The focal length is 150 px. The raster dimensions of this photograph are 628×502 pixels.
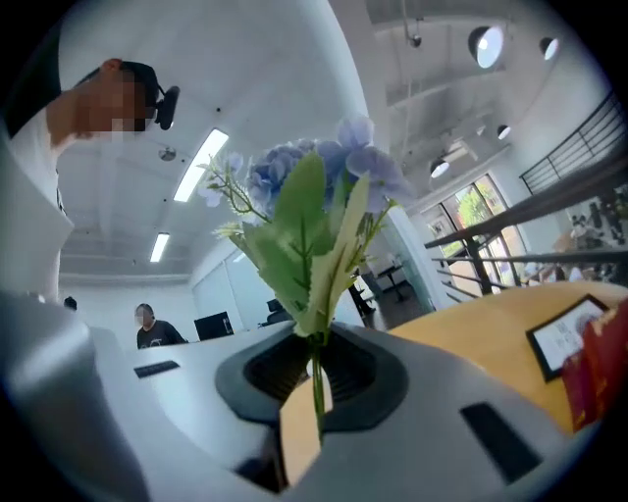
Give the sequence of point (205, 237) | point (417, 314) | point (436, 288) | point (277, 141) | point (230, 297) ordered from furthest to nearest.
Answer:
point (205, 237)
point (230, 297)
point (277, 141)
point (417, 314)
point (436, 288)

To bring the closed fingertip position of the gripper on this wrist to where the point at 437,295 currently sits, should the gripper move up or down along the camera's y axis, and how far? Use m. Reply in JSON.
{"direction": "down", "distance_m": 0.433}

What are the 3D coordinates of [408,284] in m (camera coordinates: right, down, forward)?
(2.445, 0.901, 3.405)

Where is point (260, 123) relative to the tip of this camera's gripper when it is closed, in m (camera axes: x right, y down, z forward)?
(-0.834, -2.041, 1.702)

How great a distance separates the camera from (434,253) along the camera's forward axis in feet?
10.647

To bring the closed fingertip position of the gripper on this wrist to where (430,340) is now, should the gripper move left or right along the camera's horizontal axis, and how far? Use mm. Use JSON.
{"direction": "right", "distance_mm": 405}

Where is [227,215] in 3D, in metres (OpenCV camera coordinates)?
(-1.858, -0.746, 2.839)

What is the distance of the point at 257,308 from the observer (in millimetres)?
2320

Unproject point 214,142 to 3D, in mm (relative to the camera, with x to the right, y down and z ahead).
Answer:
(-1097, -1183, 1224)

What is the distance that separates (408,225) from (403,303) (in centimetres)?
182.4

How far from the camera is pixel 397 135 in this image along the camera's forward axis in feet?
8.312

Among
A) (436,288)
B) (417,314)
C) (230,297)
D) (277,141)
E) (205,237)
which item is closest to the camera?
(436,288)

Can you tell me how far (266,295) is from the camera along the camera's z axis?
224.9 cm

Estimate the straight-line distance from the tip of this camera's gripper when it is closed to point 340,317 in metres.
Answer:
1.786

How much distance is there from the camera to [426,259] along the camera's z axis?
135.6 cm

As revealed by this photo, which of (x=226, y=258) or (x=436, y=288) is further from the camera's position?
(x=226, y=258)

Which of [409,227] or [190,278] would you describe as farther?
[190,278]

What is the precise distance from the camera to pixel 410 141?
9.016 feet

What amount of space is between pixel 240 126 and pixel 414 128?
3.590 m

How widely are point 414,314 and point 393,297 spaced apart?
1292mm

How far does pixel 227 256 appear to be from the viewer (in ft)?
9.019

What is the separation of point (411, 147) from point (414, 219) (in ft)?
6.578

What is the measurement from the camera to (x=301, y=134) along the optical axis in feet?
7.116

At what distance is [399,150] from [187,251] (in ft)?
20.965

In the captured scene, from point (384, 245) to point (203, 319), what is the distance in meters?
4.034

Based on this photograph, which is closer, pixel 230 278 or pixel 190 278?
pixel 230 278

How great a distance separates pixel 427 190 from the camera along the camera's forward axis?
3.411 meters
